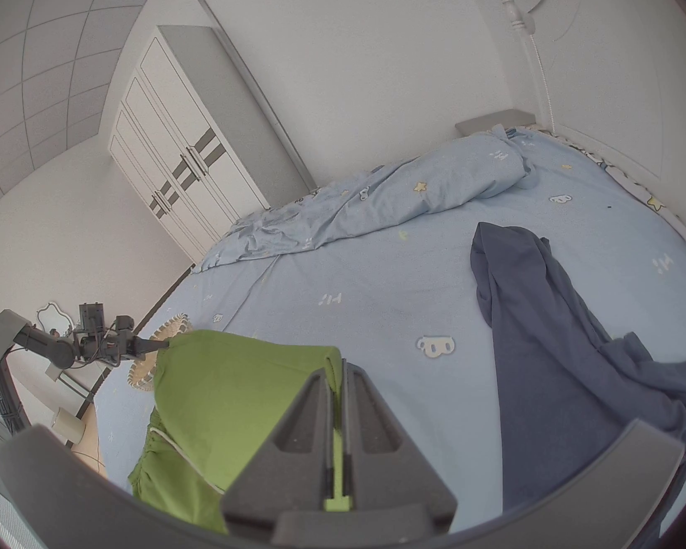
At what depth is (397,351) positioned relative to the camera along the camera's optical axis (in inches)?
11.72

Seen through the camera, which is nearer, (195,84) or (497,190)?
(497,190)

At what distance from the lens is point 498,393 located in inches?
7.68

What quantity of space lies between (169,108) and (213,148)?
46.3 centimetres

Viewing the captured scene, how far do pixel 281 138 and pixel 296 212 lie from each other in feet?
3.177

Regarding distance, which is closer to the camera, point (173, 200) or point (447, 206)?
point (447, 206)

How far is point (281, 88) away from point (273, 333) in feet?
5.314

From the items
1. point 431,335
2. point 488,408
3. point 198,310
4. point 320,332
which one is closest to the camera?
point 488,408

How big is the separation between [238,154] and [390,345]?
1352 mm

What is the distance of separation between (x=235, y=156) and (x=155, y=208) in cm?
135.6

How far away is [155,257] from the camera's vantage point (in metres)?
2.603

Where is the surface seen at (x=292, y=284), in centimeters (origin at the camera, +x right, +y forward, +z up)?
(-13.1, 55.1, -2.6)

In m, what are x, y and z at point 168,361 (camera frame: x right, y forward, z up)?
(-0.309, 0.306, -0.162)

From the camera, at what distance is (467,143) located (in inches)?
21.04

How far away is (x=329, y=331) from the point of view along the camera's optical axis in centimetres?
38.1

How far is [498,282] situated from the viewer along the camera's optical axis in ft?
0.888

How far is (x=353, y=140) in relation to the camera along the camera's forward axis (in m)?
1.337

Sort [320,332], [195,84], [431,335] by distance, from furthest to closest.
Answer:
1. [195,84]
2. [320,332]
3. [431,335]

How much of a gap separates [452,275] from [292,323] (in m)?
0.321

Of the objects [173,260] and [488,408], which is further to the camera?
[173,260]

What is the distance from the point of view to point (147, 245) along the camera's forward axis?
249.4 cm

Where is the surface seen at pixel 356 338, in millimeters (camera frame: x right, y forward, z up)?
(22, 345, -104)

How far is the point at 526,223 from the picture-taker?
0.337 metres
